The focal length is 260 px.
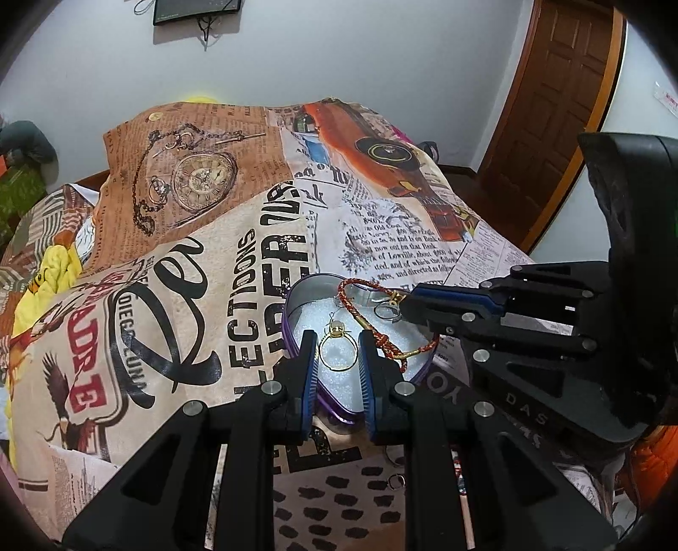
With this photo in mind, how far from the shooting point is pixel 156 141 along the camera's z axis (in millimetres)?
352

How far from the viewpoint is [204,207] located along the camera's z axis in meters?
0.38

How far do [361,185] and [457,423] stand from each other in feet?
1.22

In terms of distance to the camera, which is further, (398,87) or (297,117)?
(398,87)

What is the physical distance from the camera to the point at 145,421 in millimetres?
117

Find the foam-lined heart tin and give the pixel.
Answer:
(293, 322)

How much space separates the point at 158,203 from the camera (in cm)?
35.2

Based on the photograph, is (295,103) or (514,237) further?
(514,237)

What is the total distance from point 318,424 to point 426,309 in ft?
0.29

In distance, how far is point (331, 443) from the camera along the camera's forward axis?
0.12m

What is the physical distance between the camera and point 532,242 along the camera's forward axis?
100.1 centimetres

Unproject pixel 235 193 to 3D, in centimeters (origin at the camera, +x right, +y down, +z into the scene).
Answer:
(-16.9, -12.8, 38.5)

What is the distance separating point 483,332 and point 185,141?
0.54 metres

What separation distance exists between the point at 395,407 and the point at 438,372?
11.2 cm

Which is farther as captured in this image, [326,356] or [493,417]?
[326,356]

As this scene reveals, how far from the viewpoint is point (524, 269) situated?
0.429 feet

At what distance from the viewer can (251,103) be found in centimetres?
104.2

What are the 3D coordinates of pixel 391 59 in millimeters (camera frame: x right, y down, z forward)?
(291, -1190, 1067)
